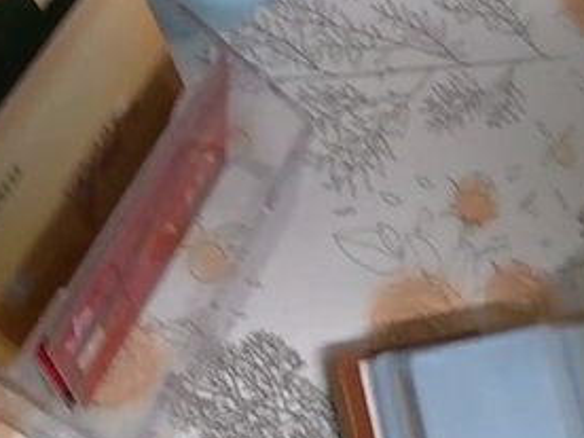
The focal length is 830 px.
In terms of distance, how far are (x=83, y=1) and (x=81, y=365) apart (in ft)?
0.284

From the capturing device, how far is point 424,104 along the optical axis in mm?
302

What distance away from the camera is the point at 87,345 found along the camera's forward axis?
194 mm

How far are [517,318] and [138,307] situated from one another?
0.141 metres

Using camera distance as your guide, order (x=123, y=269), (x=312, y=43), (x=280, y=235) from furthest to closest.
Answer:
(x=312, y=43)
(x=280, y=235)
(x=123, y=269)

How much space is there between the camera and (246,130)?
26.2 cm

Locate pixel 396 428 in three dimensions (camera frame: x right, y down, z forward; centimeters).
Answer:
(3.1, 6.3, 25.2)

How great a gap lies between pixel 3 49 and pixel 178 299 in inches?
3.62

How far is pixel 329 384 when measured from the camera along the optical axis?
0.257 meters

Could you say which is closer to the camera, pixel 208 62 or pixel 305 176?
pixel 208 62

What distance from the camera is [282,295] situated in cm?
25.9

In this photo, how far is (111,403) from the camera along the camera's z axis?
0.224 metres

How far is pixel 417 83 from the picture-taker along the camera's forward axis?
304 mm

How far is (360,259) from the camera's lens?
0.275 meters

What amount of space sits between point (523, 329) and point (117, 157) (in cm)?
14.9

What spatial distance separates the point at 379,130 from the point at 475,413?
99mm

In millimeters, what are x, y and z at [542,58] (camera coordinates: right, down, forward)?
(95, -62, 333)

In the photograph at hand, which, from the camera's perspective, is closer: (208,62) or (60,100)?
(60,100)

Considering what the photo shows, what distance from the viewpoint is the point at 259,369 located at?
0.249 metres

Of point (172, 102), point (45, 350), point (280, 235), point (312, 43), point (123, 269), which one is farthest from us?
point (312, 43)

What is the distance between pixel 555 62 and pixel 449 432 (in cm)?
15.8

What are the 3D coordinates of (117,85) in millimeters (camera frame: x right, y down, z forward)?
(-43, -33, 198)

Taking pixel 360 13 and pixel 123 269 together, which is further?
pixel 360 13
